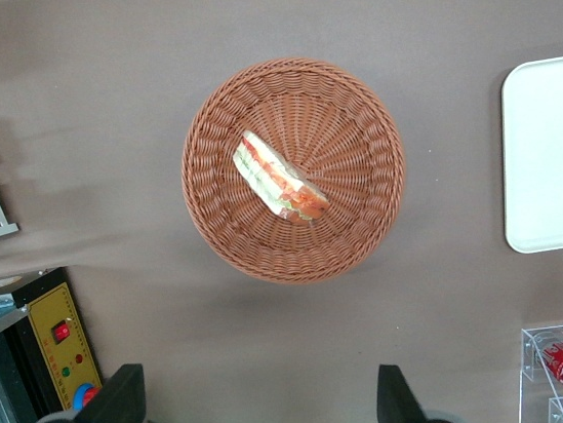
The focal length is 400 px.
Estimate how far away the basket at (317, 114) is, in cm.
51.5
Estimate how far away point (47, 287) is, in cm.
56.3
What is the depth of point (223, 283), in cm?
61.7
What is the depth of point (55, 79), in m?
0.55
